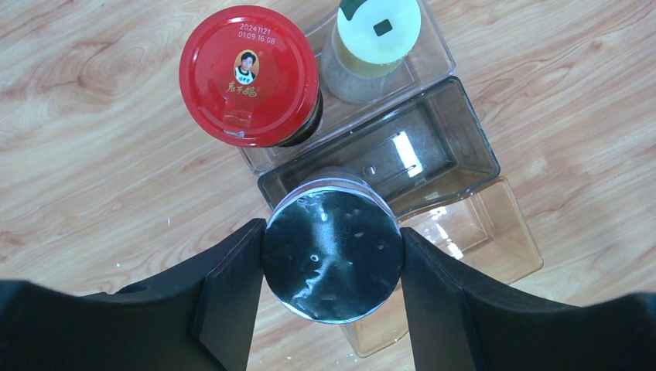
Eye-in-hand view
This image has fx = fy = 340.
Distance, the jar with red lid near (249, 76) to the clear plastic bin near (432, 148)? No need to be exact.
0.20 m.
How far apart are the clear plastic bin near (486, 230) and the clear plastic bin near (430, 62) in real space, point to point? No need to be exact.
0.16 m.
